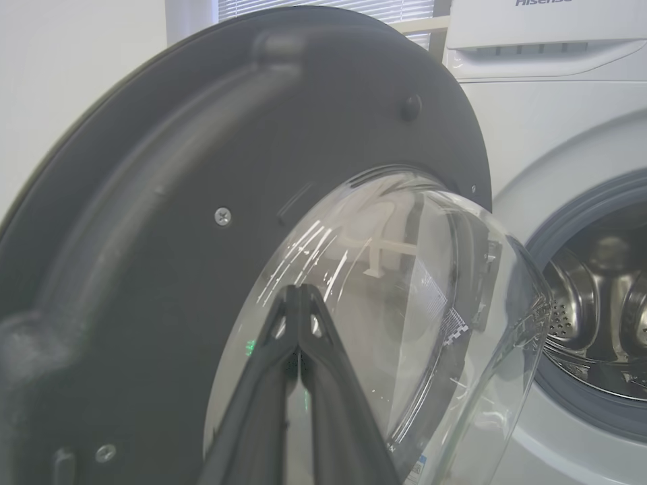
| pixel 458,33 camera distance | 0.391 m |
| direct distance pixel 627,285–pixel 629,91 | 0.452 m |
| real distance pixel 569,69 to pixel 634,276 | 0.470 m |
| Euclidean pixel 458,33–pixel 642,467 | 0.571 m |
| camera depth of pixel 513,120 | 0.377 m |
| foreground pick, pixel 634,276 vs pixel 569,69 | pixel 569,69 |
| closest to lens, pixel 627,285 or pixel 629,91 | pixel 629,91 |
